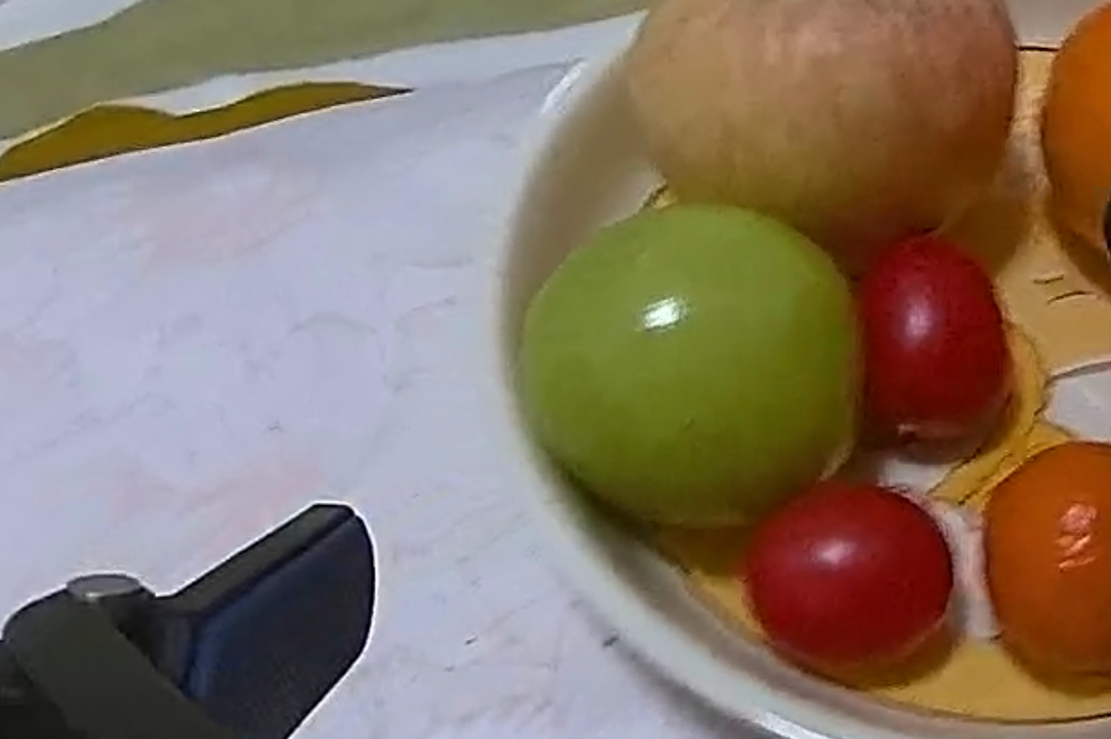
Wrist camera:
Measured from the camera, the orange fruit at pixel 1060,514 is 20.3 cm away.
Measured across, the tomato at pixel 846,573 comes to 3.2 cm.
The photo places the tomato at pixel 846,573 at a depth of 20.4 cm.
